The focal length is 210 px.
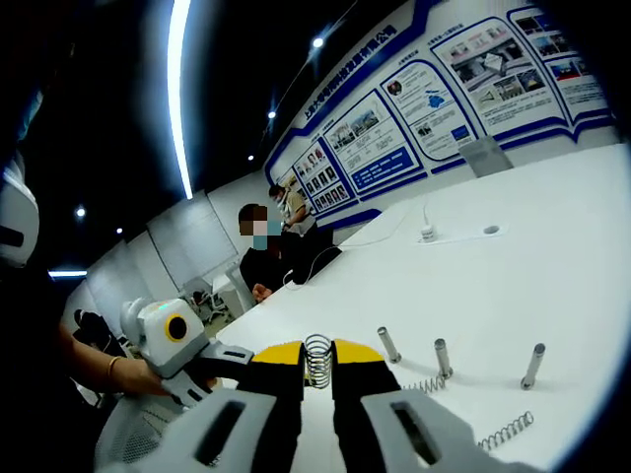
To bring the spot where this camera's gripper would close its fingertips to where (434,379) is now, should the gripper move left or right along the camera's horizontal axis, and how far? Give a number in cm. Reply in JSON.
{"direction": "right", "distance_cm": 12.3}

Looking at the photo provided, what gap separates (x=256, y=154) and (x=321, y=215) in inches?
86.98

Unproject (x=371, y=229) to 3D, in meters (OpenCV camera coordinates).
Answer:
(0.240, -0.068, 0.938)

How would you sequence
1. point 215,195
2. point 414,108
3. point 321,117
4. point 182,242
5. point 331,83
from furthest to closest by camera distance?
1. point 215,195
2. point 182,242
3. point 321,117
4. point 331,83
5. point 414,108

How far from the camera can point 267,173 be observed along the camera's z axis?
15.710ft

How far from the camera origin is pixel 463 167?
1630mm

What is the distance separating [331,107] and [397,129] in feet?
3.369

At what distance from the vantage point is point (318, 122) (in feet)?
8.971

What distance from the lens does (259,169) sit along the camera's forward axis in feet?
16.306

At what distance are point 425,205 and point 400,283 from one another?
0.581 metres

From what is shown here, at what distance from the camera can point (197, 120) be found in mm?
2300

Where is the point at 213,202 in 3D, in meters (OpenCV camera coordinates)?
(-2.466, -0.962, 4.327)

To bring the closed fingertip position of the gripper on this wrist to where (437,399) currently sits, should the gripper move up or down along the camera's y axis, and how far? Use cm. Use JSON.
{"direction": "down", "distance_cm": 9.7}

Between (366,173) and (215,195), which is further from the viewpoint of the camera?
(215,195)

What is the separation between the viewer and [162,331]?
0.132m

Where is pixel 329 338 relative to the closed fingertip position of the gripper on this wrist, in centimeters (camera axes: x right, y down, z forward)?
(1.5, 11.2, 22.6)

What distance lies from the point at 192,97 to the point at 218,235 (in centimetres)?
311.0

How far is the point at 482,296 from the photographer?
226mm

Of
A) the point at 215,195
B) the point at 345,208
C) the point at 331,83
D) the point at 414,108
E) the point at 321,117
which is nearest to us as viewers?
the point at 414,108

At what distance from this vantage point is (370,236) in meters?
0.833

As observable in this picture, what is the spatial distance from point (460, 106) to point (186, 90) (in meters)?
3.025

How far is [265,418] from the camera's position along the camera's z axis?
44 millimetres

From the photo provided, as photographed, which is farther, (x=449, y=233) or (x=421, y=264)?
(x=449, y=233)

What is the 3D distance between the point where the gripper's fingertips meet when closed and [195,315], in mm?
145

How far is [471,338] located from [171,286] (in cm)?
488.0

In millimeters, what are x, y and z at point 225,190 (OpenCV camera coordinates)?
(-2249, -1271, 4494)

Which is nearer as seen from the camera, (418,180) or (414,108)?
(414,108)
